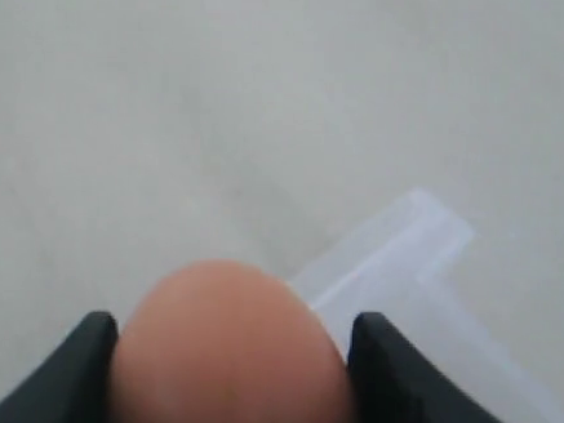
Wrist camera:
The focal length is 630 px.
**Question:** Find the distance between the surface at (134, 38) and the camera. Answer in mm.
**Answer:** 301 millimetres

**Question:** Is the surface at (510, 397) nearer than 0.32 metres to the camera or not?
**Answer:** Yes

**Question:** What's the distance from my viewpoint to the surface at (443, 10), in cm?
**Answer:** 33.0 centimetres

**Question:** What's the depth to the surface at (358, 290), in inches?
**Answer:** 9.4 inches

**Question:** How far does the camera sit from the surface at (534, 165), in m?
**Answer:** 0.282 metres

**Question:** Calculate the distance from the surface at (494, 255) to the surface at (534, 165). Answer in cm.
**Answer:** 5.2 centimetres

